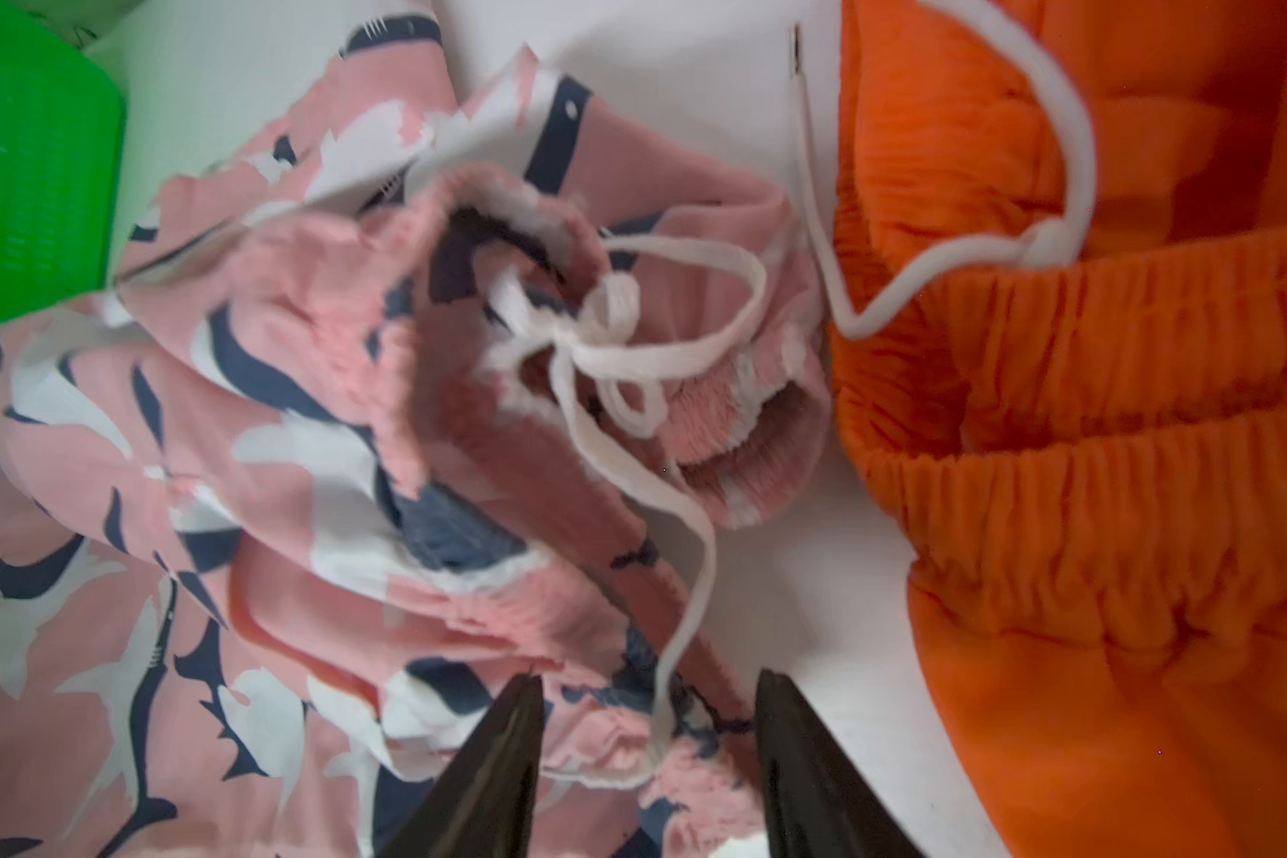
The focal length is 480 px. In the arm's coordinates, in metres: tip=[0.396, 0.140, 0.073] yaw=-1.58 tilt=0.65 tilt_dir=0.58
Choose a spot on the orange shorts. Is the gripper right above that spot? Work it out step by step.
Orange shorts: at (1102, 482)
Spot straight below the gripper: (651, 687)
Error right in the picture: about 0.084 m
Error up in the picture: about 0.042 m
Picture right, in the arm's axes = (cos(yaw), sin(yaw)) = (cos(-1.58), sin(-1.58)) = (-0.009, -1.000)
Picture up, in the arm's axes = (-sin(yaw), cos(yaw)) = (1.000, -0.009)
Move = error right * picture right + error up * picture up = 0.084 * (-0.009, -1.000) + 0.042 * (1.000, -0.009) = (0.041, -0.084) m
Target = tip + move = (0.396, 0.140) + (0.041, -0.084) = (0.437, 0.056) m
Distance to move = sqrt(0.041^2 + (-0.084)^2) = 0.093 m
Lined up (within 0.02 m)? 0.093 >= 0.02, so no
